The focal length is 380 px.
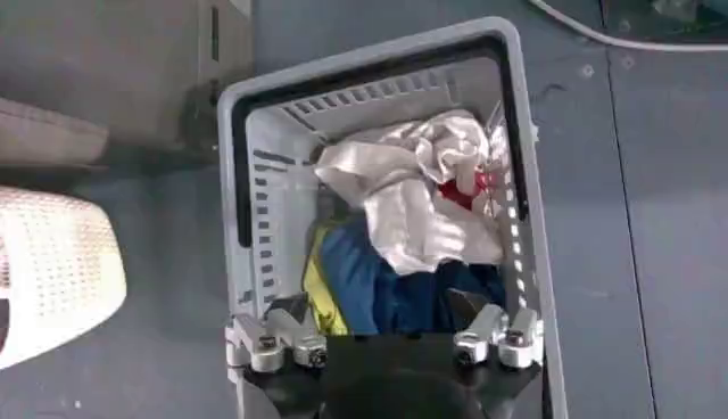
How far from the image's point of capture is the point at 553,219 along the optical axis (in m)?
0.513

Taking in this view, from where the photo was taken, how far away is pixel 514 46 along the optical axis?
353 millimetres

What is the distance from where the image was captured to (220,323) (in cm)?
63.0

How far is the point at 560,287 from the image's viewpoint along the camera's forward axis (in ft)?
1.669

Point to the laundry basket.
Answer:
(245, 172)

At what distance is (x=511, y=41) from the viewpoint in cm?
35.2

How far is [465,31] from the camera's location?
0.358 metres

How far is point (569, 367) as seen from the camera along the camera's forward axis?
1.641 ft
